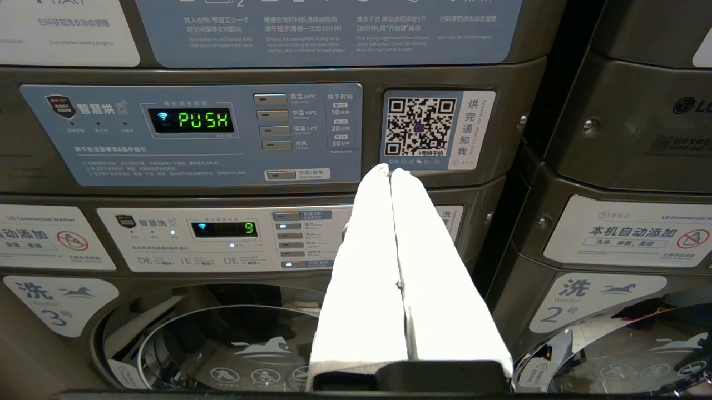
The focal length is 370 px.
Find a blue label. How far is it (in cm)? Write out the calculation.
Position in the image: (211, 34)
Edge pixels: (147, 33), (513, 33)
Apparent size = 513 - 147 = 366 px
True size: about 28.0 cm
Depth = focal length * true size / apparent size = 370 * 28.0 / 366 = 28.3 cm
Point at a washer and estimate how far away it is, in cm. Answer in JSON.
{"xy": [599, 299], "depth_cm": 51.8}
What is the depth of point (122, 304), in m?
0.502
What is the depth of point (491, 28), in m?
0.286
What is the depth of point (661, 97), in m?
0.323
